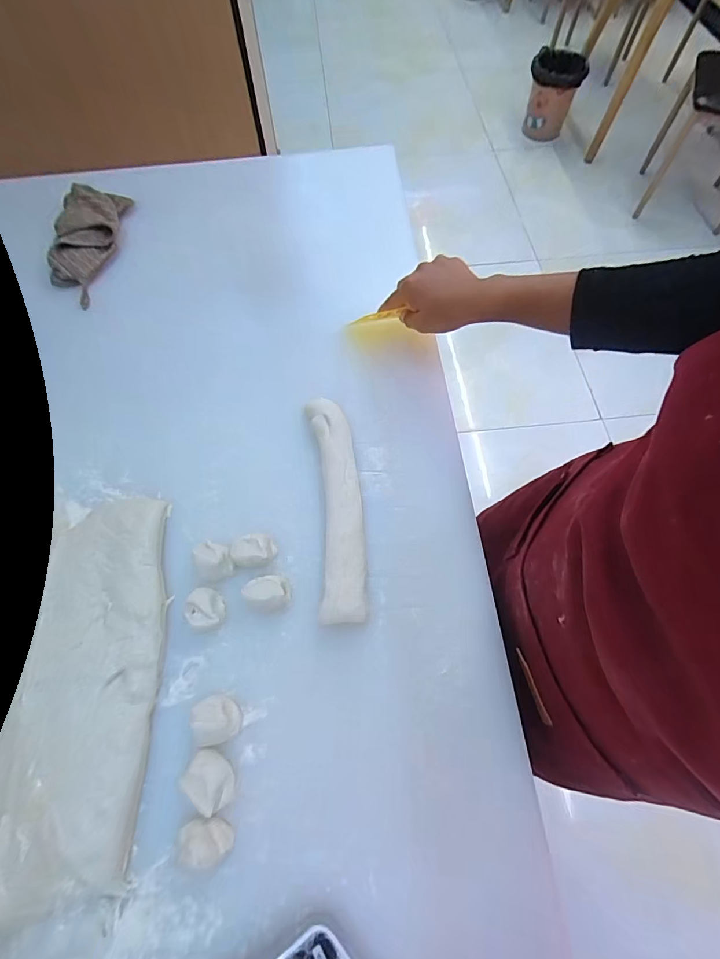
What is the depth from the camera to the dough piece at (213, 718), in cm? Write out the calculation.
Edges: (216, 694), (216, 746)
Physical size parallel to the image plane ~ 4.6 cm
Size in the image = 746 - 694 = 52 px
Focal length ~ 420 px
Depth = focal length * physical size / size in the image = 420 * 4.6 / 52 = 37.2 cm
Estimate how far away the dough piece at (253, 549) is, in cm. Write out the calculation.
Edges: (229, 551), (277, 551)
Physical size parallel to the image plane ~ 4.9 cm
Size in the image = 277 - 229 = 48 px
Depth = focal length * physical size / size in the image = 420 * 4.9 / 48 = 42.9 cm
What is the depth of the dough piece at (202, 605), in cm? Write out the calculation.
Edges: (205, 587), (205, 629)
Physical size parallel to the image plane ~ 4.1 cm
Size in the image = 629 - 587 = 42 px
Depth = focal length * physical size / size in the image = 420 * 4.1 / 42 = 41.0 cm
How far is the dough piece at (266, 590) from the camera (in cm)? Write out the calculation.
Edges: (241, 592), (290, 592)
Physical size parallel to the image plane ~ 4.7 cm
Size in the image = 290 - 241 = 49 px
Depth = focal length * physical size / size in the image = 420 * 4.7 / 49 = 40.3 cm
